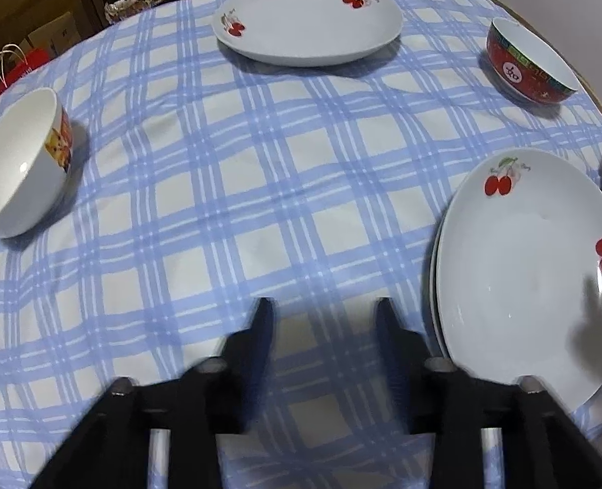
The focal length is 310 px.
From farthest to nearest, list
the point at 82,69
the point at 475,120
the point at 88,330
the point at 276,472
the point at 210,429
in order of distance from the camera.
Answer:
the point at 82,69, the point at 475,120, the point at 88,330, the point at 276,472, the point at 210,429

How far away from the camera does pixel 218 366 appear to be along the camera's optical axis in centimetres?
8.0

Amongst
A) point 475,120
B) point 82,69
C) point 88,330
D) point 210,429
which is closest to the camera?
point 210,429

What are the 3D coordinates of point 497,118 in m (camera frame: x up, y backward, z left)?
(0.107, -0.211, -0.168)

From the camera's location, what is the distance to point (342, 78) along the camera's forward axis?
0.744ft

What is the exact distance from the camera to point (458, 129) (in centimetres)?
20.7

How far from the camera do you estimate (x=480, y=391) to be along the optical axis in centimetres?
6.8

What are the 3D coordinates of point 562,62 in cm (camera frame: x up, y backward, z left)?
(19.9, -20.4, -28.5)

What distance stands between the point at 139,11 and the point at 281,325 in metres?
1.239

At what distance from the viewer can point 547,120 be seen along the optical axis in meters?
0.224

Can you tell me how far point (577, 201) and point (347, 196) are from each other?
18.6cm

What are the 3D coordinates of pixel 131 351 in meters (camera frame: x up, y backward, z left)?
(-0.067, -0.164, 0.105)

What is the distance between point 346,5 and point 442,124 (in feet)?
0.655

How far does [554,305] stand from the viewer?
0.540 feet

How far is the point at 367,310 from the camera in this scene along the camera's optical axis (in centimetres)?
17.8

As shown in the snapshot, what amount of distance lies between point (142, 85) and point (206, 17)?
12.5 centimetres

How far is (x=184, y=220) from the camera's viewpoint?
19.5 cm

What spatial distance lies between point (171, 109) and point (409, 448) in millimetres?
285

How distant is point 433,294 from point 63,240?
10.13 inches

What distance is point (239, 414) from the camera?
7.3cm

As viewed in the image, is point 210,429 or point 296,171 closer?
point 210,429

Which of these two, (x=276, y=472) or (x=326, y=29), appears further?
(x=326, y=29)

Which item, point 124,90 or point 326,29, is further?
point 326,29
